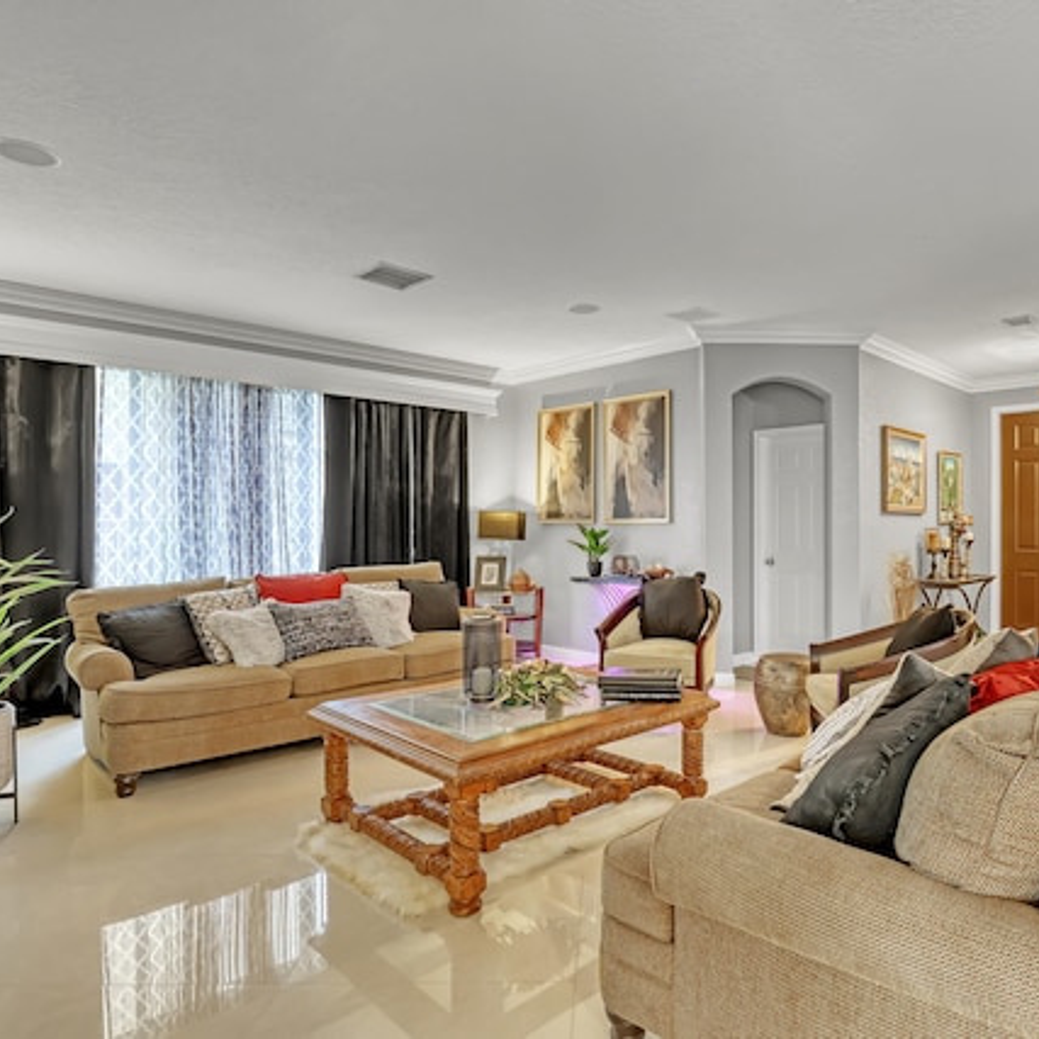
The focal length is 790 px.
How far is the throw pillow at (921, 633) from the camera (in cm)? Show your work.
Opposite edges: (887, 646), (956, 622)
Physical span ≈ 32.2 cm
Span in pixels = √((956 - 887)² + (646 - 622)²) = 73 px
Depth = focal length × physical span / span in pixels = 790 × 32.2 / 73 = 348.5 cm
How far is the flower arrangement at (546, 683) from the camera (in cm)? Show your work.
Opposite edges: (497, 685), (585, 685)
Physical span ≈ 34.7 cm
Span in pixels = 585 - 497 = 88 px
Depth = focal length × physical span / span in pixels = 790 × 34.7 / 88 = 311.5 cm
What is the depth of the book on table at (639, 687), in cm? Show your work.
Opposite edges: (597, 684), (682, 683)
Physical span ≈ 33.7 cm
Span in pixels = √((682 - 597)² + (684 - 683)²) = 85 px
Depth = focal length × physical span / span in pixels = 790 × 33.7 / 85 = 313.2 cm
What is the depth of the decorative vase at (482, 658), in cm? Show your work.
Opposite edges: (482, 614), (482, 703)
Physical span ≈ 35.3 cm
Span in pixels = 703 - 614 = 89 px
Depth = focal length × physical span / span in pixels = 790 × 35.3 / 89 = 313.3 cm
